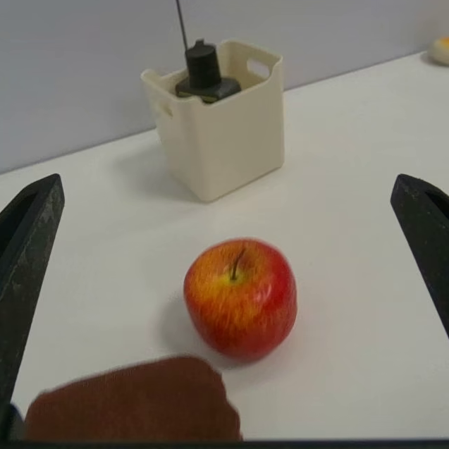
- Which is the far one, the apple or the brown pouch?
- the apple
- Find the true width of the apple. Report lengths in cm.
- about 7.4 cm
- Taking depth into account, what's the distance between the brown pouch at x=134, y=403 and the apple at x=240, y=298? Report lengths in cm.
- about 9.0 cm
